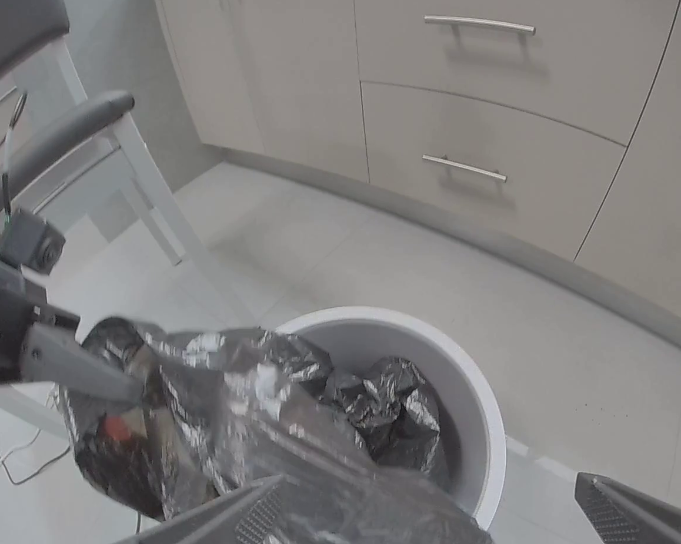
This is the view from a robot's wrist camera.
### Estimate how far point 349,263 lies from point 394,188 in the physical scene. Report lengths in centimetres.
18.9cm.

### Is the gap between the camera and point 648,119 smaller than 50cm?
Yes.

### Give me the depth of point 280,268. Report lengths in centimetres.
72.0cm.

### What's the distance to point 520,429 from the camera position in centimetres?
36.4cm.

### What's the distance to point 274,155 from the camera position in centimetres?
87.3cm.

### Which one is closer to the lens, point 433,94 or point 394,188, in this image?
Point 433,94.

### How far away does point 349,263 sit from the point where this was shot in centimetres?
68.8cm.

